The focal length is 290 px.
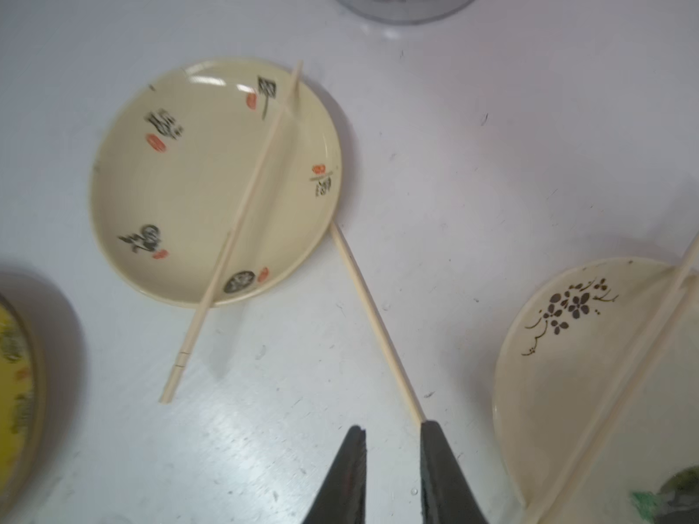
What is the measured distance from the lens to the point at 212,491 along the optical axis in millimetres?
166

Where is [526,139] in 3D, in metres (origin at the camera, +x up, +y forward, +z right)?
(0.083, 0.206, 0.130)

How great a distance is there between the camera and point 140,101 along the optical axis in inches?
8.34

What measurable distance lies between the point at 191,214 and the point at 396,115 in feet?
0.522

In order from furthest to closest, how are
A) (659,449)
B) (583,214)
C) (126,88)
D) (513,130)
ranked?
1. (126,88)
2. (513,130)
3. (583,214)
4. (659,449)

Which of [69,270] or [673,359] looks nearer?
[673,359]

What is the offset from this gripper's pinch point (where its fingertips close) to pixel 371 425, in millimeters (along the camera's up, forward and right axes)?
(-34, 73, 5)

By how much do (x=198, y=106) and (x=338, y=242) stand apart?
0.462 ft

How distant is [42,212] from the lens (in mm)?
221

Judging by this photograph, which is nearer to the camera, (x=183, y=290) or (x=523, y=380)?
(x=523, y=380)

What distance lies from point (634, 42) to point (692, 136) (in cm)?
8.5

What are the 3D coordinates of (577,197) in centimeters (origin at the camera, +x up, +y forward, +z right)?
(4.2, 19.1, 15.7)

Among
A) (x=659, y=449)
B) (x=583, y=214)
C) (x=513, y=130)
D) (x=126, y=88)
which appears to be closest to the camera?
(x=659, y=449)

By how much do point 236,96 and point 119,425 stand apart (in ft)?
0.697

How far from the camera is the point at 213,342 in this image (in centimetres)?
18.7

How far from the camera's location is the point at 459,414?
0.162 metres

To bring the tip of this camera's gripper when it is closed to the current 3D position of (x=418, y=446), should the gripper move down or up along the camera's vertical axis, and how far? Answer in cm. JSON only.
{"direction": "down", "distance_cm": 4.3}

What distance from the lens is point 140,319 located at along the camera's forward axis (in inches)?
7.66

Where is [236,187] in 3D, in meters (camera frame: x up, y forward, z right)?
(0.047, 0.211, -0.076)

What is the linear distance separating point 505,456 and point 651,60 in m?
0.298

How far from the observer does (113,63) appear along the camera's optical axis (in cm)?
25.1

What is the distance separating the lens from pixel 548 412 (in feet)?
0.512

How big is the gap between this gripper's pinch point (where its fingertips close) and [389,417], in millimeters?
80

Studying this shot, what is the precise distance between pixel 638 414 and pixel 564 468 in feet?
0.181

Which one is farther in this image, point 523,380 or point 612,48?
point 612,48

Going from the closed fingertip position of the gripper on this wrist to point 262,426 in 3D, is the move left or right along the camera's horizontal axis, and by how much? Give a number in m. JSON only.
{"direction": "left", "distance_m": 0.058}

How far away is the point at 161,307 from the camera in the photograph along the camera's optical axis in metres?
0.196
